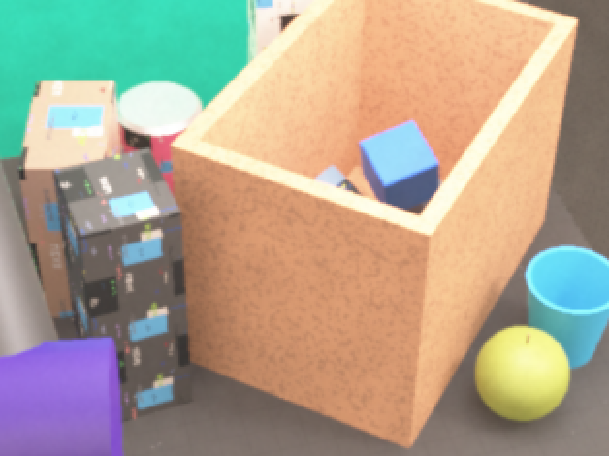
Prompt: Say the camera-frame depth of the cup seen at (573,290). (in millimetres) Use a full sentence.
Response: The camera sees the cup seen at (573,290) at a depth of 1118 mm.

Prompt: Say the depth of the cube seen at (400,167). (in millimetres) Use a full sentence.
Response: The camera sees the cube seen at (400,167) at a depth of 1053 mm.

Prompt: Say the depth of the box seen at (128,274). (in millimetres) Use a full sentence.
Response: The camera sees the box seen at (128,274) at a depth of 961 mm.

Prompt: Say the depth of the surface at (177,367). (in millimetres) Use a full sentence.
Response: The camera sees the surface at (177,367) at a depth of 1041 mm.

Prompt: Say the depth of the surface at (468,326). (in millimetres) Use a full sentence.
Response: The camera sees the surface at (468,326) at a depth of 1091 mm.

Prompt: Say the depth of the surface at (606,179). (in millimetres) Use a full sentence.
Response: The camera sees the surface at (606,179) at a depth of 2430 mm.

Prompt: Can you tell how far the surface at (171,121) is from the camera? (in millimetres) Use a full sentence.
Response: The surface at (171,121) has a depth from the camera of 1162 mm.

